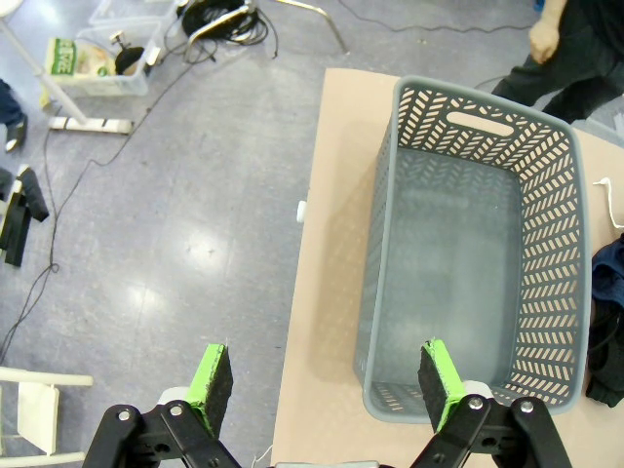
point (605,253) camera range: 15.1 in.
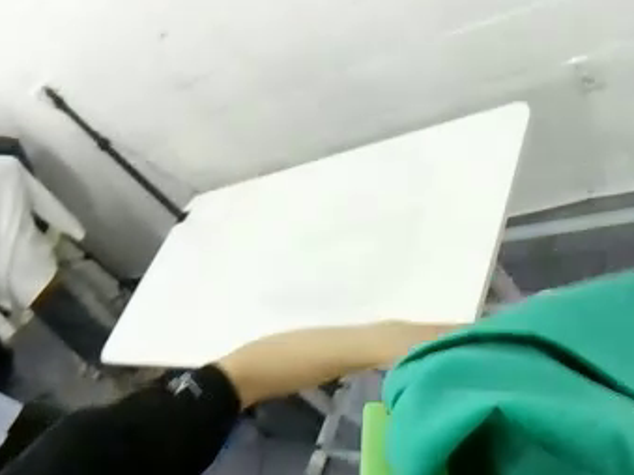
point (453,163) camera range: 51.9 in.
